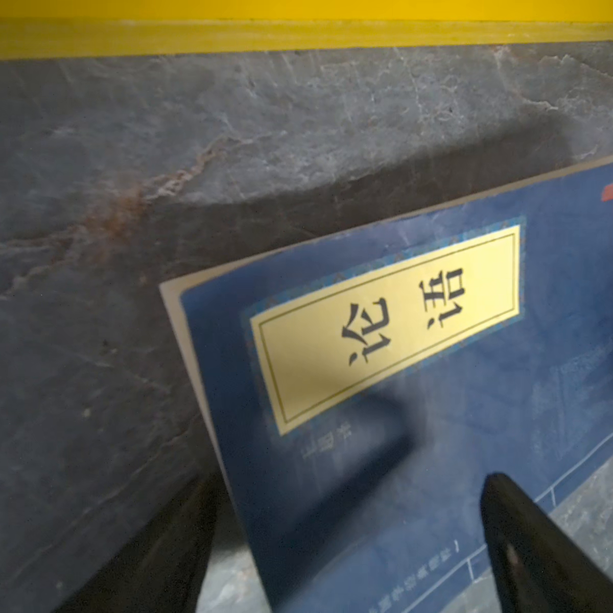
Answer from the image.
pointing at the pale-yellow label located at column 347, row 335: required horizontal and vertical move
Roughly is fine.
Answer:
right: 0.00 meters, up: 0.04 meters
